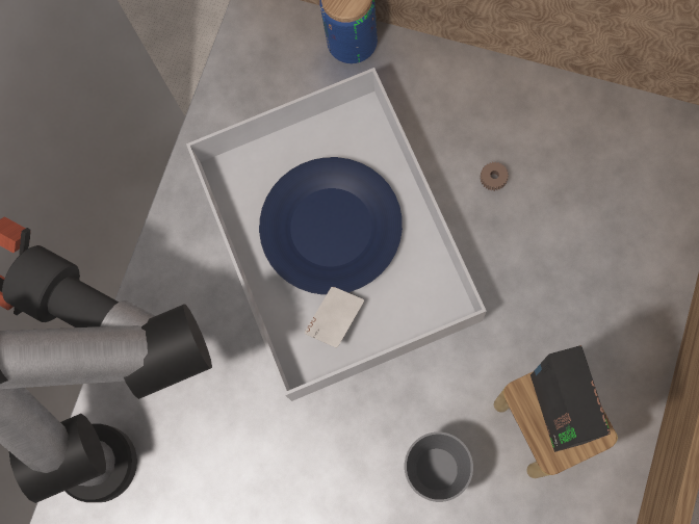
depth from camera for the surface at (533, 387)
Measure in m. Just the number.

1.24

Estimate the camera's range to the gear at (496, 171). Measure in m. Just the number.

1.45

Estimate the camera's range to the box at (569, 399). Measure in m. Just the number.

1.06

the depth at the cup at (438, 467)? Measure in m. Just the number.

1.36

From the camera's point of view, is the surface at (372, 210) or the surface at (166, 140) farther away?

surface at (166, 140)

